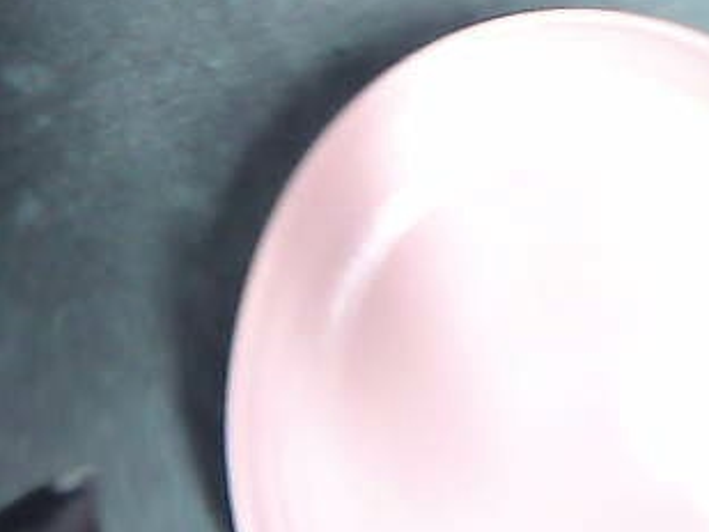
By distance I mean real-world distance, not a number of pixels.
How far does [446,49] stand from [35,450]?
0.125m

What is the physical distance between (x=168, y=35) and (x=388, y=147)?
61mm

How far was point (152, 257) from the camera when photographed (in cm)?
24.5

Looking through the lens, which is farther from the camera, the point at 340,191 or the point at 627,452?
the point at 627,452

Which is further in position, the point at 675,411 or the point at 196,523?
the point at 675,411

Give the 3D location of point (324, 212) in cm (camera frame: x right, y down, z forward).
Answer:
(-0.7, -1.2, 23.3)

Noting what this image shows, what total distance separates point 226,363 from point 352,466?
0.038 metres

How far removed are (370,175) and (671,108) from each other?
0.091 metres

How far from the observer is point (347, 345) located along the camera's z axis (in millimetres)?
242

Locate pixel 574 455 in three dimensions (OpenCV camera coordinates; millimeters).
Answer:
(55, 47, 256)

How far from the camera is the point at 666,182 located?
0.911 ft

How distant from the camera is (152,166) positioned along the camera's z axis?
0.817 ft

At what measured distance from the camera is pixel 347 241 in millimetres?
242

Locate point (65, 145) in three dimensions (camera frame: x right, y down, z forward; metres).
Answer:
(-0.065, -0.027, 0.244)

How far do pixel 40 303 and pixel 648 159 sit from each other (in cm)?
15.8

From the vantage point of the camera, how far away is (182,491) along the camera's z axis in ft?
0.776

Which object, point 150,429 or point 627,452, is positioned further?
point 627,452

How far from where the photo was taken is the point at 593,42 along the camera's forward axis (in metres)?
0.257

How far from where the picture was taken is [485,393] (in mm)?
252

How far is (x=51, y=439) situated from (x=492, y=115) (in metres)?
0.126

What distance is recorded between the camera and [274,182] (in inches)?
10.12
